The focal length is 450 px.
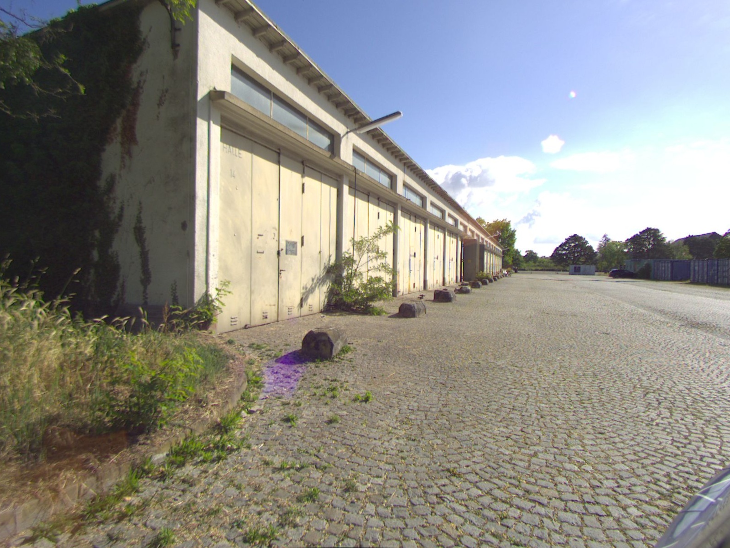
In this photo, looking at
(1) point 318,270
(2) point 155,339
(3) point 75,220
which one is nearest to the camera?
(2) point 155,339

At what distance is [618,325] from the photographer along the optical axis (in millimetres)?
12073

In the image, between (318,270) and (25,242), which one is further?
(318,270)

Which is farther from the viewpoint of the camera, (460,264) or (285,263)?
(460,264)

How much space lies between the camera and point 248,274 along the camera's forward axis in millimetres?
8668

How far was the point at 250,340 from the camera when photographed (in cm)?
743

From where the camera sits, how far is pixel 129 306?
733 centimetres

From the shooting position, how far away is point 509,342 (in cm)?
827

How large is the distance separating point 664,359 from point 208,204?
25.3ft

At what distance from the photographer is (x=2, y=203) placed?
8102 mm

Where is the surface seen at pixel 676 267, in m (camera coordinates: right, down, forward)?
(41.17, -0.83, 61.84)

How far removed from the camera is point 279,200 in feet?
31.9

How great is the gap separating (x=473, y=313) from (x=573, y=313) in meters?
3.92

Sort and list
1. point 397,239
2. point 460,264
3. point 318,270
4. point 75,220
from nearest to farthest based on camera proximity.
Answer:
1. point 75,220
2. point 318,270
3. point 397,239
4. point 460,264

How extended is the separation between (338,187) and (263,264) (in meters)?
4.40

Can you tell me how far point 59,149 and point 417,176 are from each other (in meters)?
16.0

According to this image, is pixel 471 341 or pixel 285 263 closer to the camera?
pixel 471 341

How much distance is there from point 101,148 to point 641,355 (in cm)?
969

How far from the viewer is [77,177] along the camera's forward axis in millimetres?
7696

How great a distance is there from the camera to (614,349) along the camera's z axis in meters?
8.22

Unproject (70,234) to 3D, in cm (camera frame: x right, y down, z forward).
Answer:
(-525, -68, 786)

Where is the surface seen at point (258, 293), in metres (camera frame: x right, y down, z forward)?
(-2.13, 0.38, 8.99)

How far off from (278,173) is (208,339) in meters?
4.29
